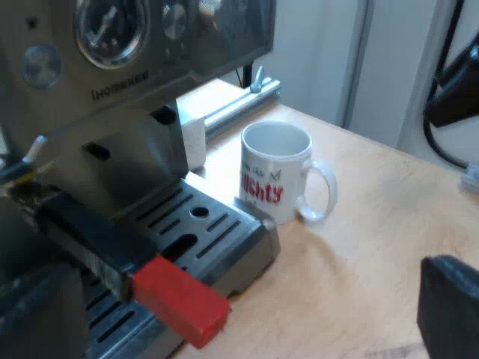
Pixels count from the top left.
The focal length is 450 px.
In camera coordinates, the holder at (x=97, y=247) has a depth of 8.8 inches.
For the mug at (x=274, y=170), the width is 4.1 inches.
For the drip tray at (x=217, y=224) versus the espresso machine at (x=112, y=81), closer to the camera is the espresso machine.
From the viewpoint of this photo, the mug at (x=274, y=170) is 19.1 inches away.
The estimated depth of the wooden table at (x=374, y=262) from the camera is 19.7 inches.
